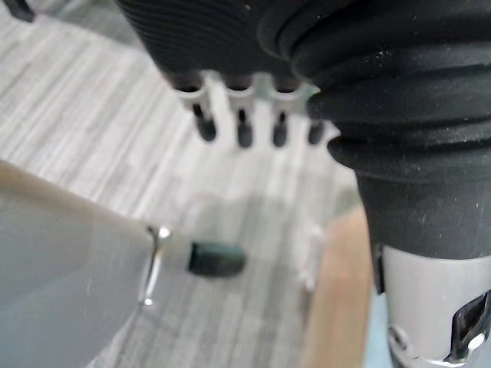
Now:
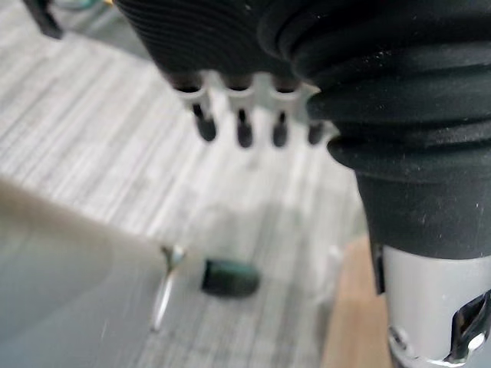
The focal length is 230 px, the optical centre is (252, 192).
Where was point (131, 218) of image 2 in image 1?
[115, 204]
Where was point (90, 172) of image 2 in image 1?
[69, 160]
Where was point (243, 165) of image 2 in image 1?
[228, 151]
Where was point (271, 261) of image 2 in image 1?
[256, 242]
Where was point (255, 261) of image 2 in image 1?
[241, 242]
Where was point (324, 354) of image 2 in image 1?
[308, 326]
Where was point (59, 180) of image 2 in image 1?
[38, 168]
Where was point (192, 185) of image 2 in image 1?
[176, 171]
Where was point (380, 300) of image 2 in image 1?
[358, 271]
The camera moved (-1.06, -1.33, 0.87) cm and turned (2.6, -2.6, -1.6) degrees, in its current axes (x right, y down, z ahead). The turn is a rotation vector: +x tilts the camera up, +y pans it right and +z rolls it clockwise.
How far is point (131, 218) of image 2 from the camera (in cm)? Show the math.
In image 1: (115, 204)
Lens distortion: small
Without the rotation = (115, 204) rotated by (-2.6, 2.6, 1.6) degrees = (128, 210)
Parallax in y = 210 - 218 = -8 px, too small to triangulate
Depth ≈ 45.0 cm
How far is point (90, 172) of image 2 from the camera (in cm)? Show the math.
In image 1: (69, 160)
Lens distortion: small
Without the rotation = (69, 160) rotated by (-2.6, 2.6, 1.6) degrees = (87, 167)
Parallax in y = 167 - 172 = -5 px, too small to triangulate
Depth ≈ 46.9 cm
